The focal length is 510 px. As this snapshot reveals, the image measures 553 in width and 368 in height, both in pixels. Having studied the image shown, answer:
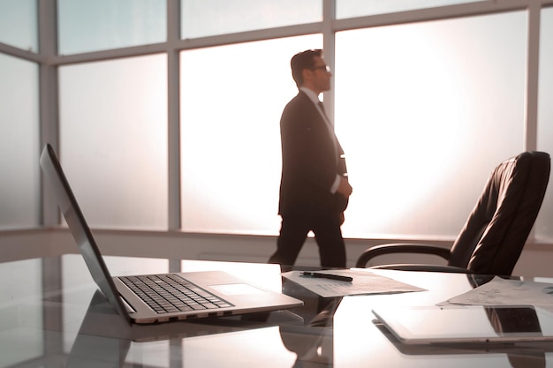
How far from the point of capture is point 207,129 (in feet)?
14.8

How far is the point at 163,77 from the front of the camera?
4672 mm

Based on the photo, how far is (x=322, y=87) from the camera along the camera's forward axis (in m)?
3.11

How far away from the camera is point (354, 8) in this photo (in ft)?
13.1

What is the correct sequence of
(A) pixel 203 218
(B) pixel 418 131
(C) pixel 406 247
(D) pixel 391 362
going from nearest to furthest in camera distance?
(D) pixel 391 362 < (C) pixel 406 247 < (B) pixel 418 131 < (A) pixel 203 218

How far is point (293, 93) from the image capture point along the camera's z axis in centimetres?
417

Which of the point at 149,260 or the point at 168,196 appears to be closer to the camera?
the point at 149,260

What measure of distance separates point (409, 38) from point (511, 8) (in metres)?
0.71

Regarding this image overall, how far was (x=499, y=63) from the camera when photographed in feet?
11.8

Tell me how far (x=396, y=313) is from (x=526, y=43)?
3.34 m

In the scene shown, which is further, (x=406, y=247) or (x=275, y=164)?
(x=275, y=164)

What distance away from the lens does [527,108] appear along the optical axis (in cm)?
347

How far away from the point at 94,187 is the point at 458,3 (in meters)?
3.67

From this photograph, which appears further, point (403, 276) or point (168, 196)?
point (168, 196)

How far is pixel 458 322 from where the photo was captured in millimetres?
745

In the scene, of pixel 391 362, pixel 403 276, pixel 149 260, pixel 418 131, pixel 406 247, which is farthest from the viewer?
pixel 418 131

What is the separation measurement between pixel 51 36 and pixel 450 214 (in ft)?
13.7

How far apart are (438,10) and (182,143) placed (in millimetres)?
2414

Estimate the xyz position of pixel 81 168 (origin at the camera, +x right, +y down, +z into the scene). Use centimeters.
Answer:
(-196, -15, 512)

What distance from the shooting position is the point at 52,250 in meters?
5.12

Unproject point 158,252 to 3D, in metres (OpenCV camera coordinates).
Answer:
(-1.07, 0.62, 4.61)

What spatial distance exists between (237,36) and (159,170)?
143 centimetres

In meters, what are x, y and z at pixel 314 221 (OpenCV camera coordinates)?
(0.22, 0.22, 3.01)
